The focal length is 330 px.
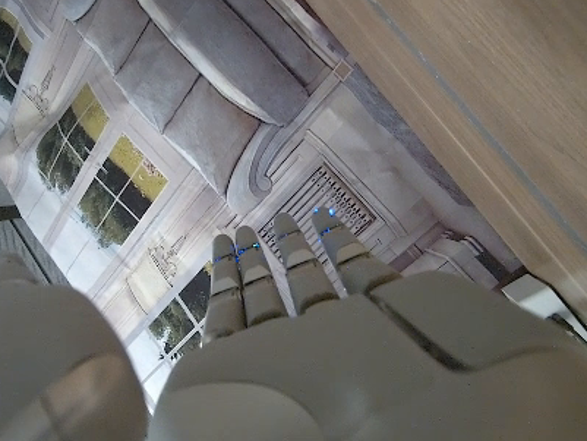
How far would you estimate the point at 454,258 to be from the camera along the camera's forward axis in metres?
0.64

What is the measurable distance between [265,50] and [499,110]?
0.46 meters

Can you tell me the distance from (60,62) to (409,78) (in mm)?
832

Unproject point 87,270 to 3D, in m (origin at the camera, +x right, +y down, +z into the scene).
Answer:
(-0.551, 0.123, 0.768)

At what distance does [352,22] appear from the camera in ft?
1.62

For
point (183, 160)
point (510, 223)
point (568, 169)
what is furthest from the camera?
point (183, 160)

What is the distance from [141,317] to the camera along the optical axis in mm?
754

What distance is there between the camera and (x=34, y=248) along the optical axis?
1.48 m

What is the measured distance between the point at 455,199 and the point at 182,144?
20.92 inches

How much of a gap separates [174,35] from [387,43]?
45.7 centimetres

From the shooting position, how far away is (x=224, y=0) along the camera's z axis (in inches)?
25.76

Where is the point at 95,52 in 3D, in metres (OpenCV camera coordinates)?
(-0.488, -0.385, 0.733)

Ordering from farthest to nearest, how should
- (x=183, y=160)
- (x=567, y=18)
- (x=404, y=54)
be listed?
(x=183, y=160)
(x=404, y=54)
(x=567, y=18)

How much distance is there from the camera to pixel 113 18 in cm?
71.5

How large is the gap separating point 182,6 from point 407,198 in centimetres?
57.1

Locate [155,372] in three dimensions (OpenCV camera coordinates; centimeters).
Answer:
(-34.1, 34.9, 74.2)

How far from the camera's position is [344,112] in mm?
644

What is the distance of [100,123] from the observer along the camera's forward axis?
0.70 m

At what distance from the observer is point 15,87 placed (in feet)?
2.59

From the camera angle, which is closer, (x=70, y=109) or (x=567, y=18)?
(x=567, y=18)

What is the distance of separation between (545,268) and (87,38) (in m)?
0.99

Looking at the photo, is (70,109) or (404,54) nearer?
(404,54)

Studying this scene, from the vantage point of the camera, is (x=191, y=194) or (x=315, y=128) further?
(x=191, y=194)
